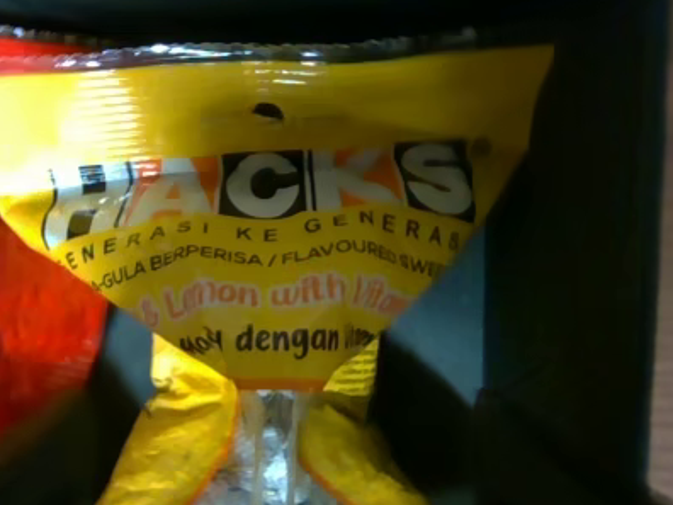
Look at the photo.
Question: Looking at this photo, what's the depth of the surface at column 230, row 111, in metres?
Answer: Looks like 0.124 metres.

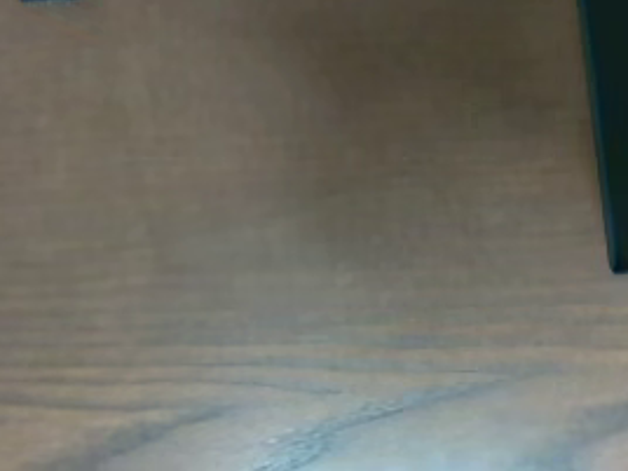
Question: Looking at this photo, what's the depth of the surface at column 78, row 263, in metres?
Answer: Looks like 0.310 metres.

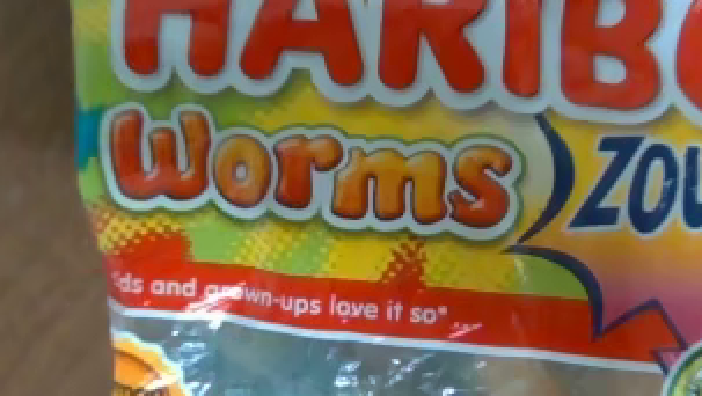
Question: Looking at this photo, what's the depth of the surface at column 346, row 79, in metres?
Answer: Looks like 0.103 metres.

